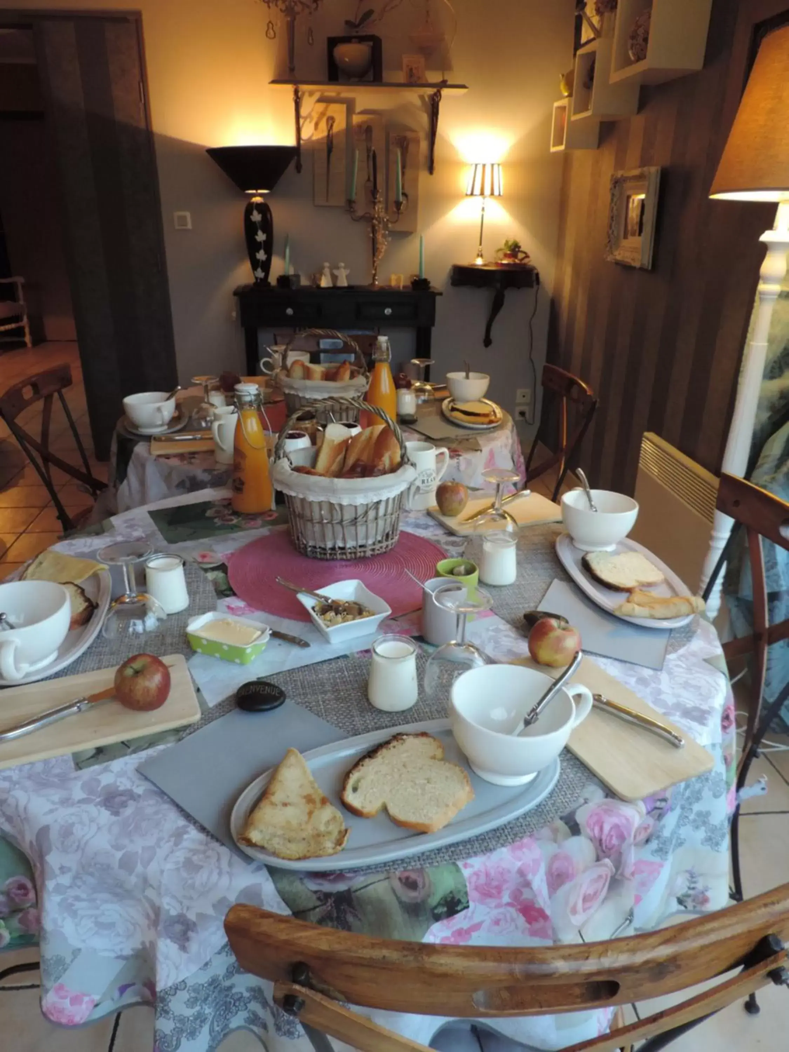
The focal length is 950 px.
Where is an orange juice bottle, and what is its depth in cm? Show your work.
Location: (250, 456)
Edges: (247, 384), (253, 513)
Apparent size = √((253 - 247)² + (513 - 384)²) = 129 px
True size ≈ 23.1 cm
Distance = focal length · true size / apparent size = 950 · 23.1 / 129 = 170.1 cm
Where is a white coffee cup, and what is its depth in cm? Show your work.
Location: (503, 717)
Edges: (452, 724), (588, 714)
Apparent size = √((588 - 452)² + (724 - 714)²) = 136 px
True size ≈ 15.4 cm
Distance = focal length · true size / apparent size = 950 · 15.4 / 136 = 107.6 cm
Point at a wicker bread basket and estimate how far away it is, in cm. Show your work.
Location: (341, 499)
Edges: (311, 402), (360, 558)
Apparent size = √((360 - 311)² + (558 - 402)²) = 164 px
True size ≈ 25.2 cm
Distance = focal length · true size / apparent size = 950 · 25.2 / 164 = 146.0 cm
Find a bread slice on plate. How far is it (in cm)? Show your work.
Location: (408, 784)
Edges: (345, 779), (472, 789)
Apparent size = √((472 - 345)² + (789 - 779)²) = 127 px
True size ≈ 14.2 cm
Distance = focal length · true size / apparent size = 950 · 14.2 / 127 = 106.2 cm
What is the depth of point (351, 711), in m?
1.18
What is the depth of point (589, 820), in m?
1.05
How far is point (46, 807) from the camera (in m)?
1.04
